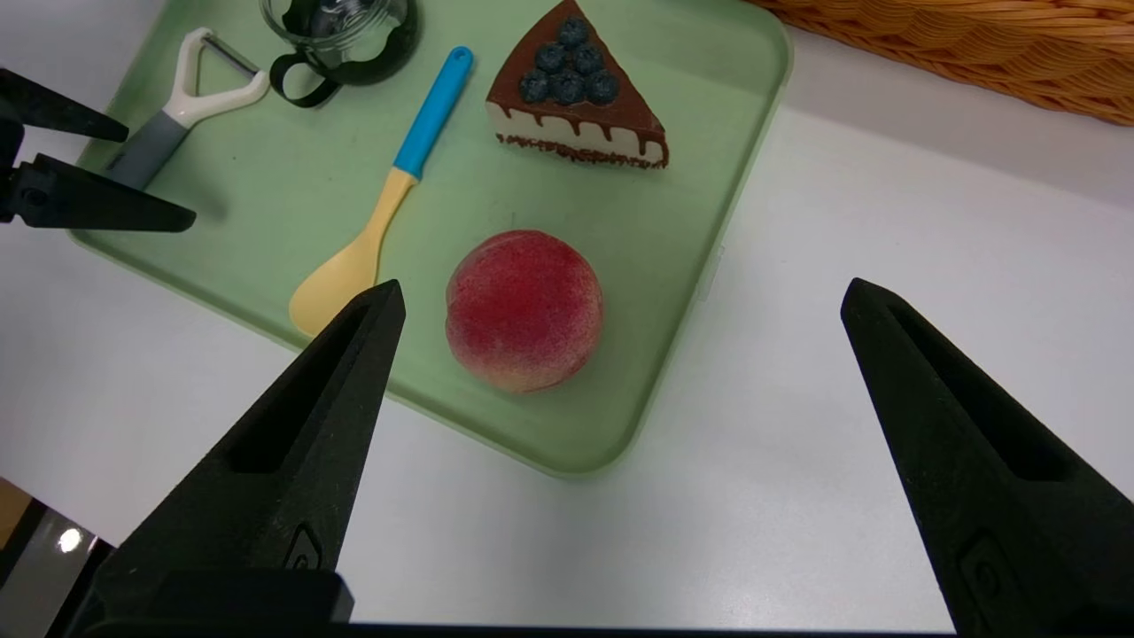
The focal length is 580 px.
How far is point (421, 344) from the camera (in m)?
0.310
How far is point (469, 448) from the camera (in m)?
0.298
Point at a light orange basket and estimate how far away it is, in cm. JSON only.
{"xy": [982, 29], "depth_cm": 24.4}
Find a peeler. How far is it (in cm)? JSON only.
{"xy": [147, 149], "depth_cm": 34.1}
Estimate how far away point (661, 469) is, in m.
0.282
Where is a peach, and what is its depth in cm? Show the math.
Pixel: (525, 293)
Opposite edges: (524, 230), (524, 392)
Apparent size = 392 - 230 = 162 px
Physical size: about 7.1 cm
Distance from the camera = focal length * physical size / apparent size = 580 * 7.1 / 162 = 25.4 cm
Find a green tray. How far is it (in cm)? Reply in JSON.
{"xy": [277, 167], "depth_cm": 34.5}
